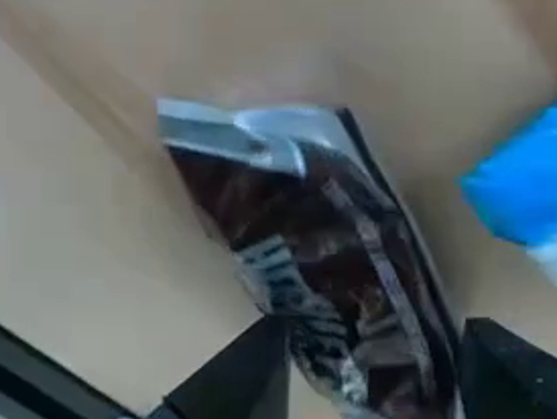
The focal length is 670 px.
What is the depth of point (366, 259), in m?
0.10
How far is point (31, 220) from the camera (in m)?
0.10
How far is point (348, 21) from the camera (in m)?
0.09
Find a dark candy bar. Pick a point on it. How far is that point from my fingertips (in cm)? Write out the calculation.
Where the fingertips would meet: at (392, 355), depth: about 10.9 cm
Dark candy bar: at (342, 295), depth: about 10.1 cm
Forward = object depth - fingertip depth = 10.1 - 10.9 = -0.8 cm
Right of the fingertips: about -0.8 cm
Down from the fingertips: about -1.0 cm
Total distance = sqrt(forward^2 + right^2 + down^2) = sqrt((-0.8)^2 + (-0.8)^2 + (-1.0)^2) = 1.5 cm
